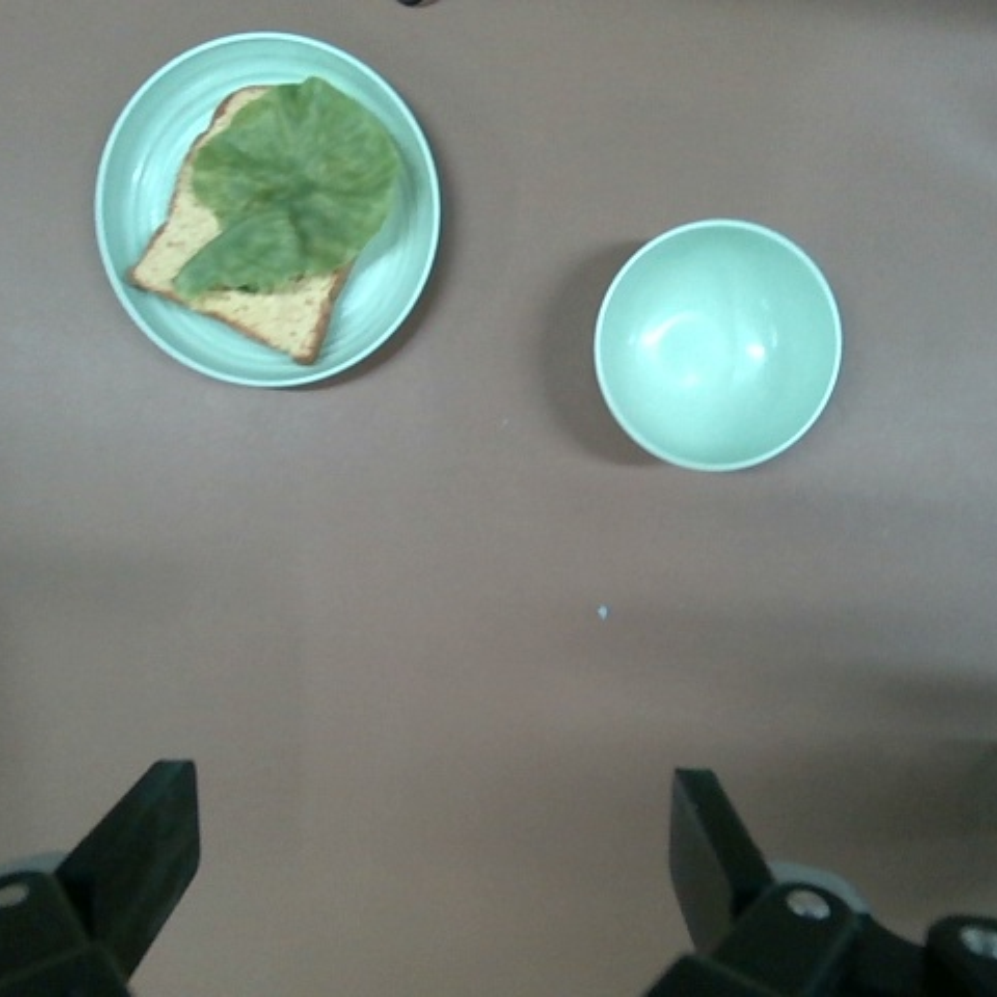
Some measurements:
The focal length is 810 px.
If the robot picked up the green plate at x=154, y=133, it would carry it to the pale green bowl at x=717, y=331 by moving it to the right in the frame.
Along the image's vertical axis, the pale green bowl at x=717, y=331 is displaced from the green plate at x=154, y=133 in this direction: down.
